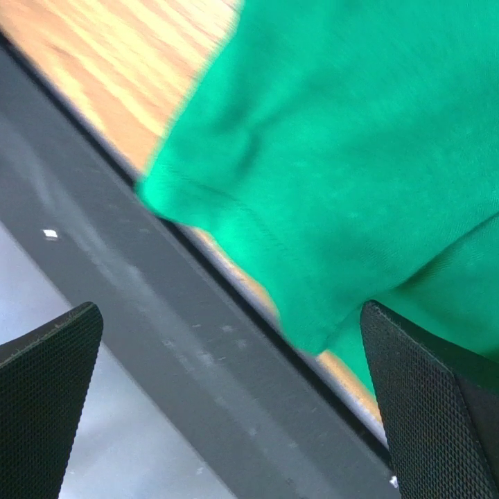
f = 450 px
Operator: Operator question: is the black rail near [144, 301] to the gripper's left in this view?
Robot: Yep
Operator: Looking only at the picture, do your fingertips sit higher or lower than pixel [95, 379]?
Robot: In the picture, the fingertips appear higher than pixel [95, 379].
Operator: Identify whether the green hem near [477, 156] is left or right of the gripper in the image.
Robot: Hmm, right.
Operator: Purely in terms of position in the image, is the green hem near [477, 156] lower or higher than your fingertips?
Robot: In the image, the green hem near [477, 156] appears higher than the fingertips.
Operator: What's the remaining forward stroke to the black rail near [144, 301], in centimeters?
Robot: 6.9 cm.
